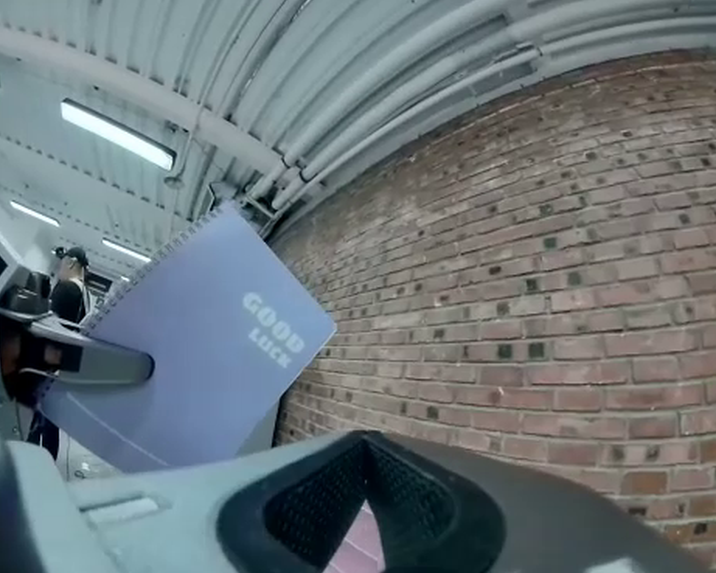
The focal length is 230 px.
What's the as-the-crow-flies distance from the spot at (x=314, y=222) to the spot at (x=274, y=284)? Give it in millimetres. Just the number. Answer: 1674
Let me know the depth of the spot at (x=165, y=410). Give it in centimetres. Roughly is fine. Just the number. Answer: 15
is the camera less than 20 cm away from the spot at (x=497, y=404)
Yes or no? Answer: no
